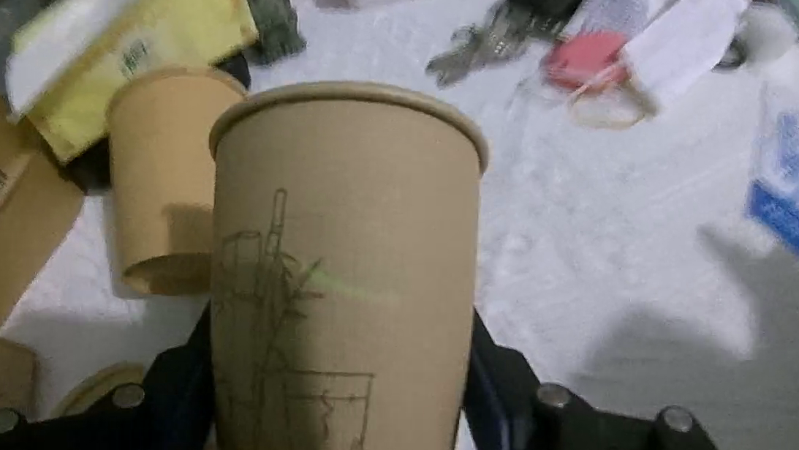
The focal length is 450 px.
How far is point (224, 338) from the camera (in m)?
0.09
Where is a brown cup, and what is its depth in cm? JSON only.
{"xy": [348, 189], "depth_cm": 8.4}
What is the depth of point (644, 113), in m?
0.20
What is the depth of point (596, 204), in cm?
18.1
